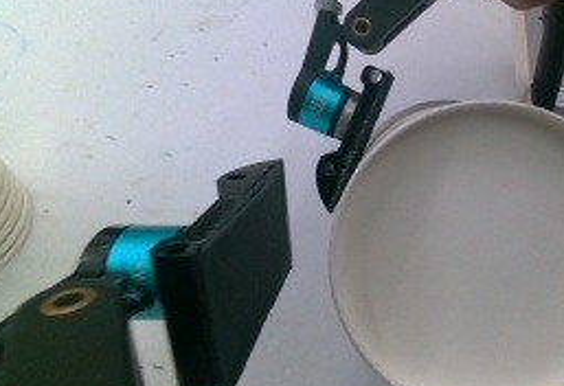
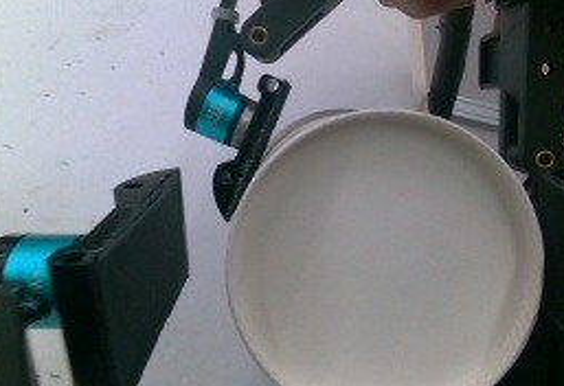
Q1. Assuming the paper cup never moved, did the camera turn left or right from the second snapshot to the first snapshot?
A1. left

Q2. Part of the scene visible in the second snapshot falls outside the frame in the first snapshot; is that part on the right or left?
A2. right

